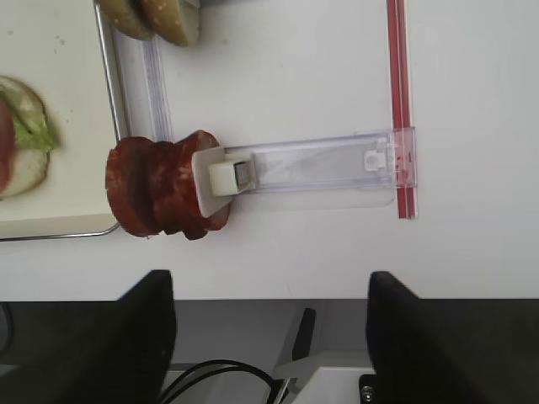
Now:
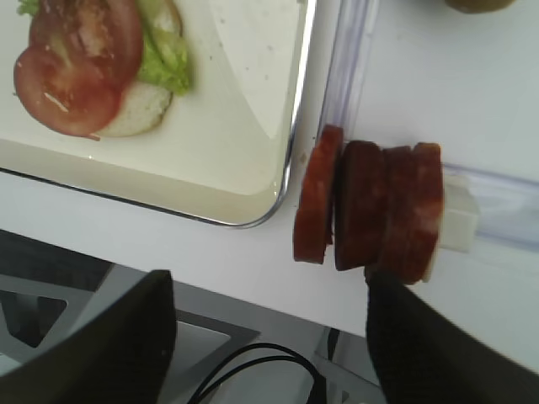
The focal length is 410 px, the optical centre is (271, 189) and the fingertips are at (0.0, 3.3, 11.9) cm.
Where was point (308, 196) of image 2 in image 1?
[112, 181]
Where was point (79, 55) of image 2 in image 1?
out of view
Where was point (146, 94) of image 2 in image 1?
[26, 157]
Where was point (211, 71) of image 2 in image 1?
[70, 129]
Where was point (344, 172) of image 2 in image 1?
[146, 163]
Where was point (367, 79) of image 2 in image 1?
[170, 104]
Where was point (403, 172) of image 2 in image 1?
[176, 151]
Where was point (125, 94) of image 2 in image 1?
[13, 162]
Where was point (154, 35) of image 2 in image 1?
[20, 115]
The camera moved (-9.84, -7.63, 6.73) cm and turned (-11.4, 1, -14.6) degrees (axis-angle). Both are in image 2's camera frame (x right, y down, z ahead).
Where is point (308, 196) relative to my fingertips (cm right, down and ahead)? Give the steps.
Same point in image 1: (112, 181)
Lens distortion: small
Corrected for the turn = (112, 181) rotated by (11.4, -1, 14.6) degrees = (116, 55)
Parallax in x = 116 - 308 = -192 px
Pixels from centre = 116 - 271 = -155 px
Depth = (focal length * move right - pixels from centre * move ahead) / parallax = (410 * (-9.84) - (-155) * 6.73) / (-192) = (-4034.4 - (-1043.15)) / (-192) = -2991.25 / (-192) = 15.6 cm
Right of the camera = (x - centre x) * depth / focal length = (308 - 271) * 15.6 / 410 = 1.4 cm
Down from the camera = (y - centre y) * depth / focal length = (196 - 189) * 15.6 / 410 = 0.3 cm
Offset = (right, down, depth) - fingertips = (1.4, 0.3, 15.6) - (0.0, 3.3, 11.9) = (1.4, -3.0, 3.7) cm
If I closed now, would that point be between the fingertips? no
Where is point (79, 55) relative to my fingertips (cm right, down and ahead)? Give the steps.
Same point in image 1: out of view, so can't triangulate
Estimated depth: about 21.1 cm
Right of the camera = (x - centre x) * depth / focal length = (79 - 271) * 21.1 / 410 = -9.9 cm
Down from the camera = (y - centre y) * depth / focal length = (55 - 189) * 21.1 / 410 = -6.9 cm
Offset = (right, down, depth) - fingertips = (-9.9, -6.9, 21.1) - (0.0, 3.3, 11.9) = (-9.9, -10.2, 9.2) cm
If I closed now, would that point be between the fingertips? no
